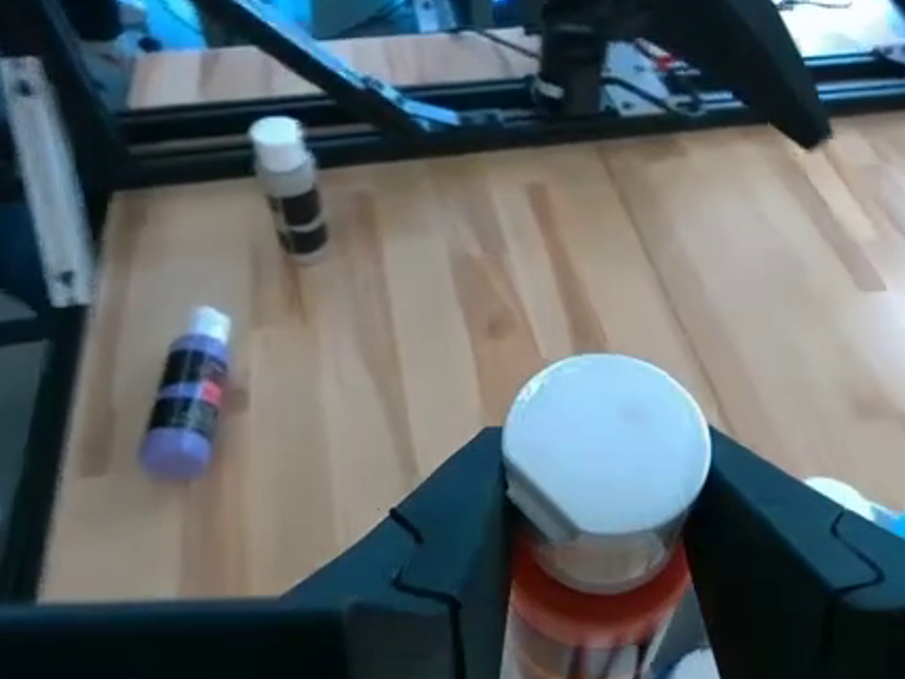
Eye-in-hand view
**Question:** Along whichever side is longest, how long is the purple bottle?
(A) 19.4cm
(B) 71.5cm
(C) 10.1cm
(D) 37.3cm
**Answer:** C

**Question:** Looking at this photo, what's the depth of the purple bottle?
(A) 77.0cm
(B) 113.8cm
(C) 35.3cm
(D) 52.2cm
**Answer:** C

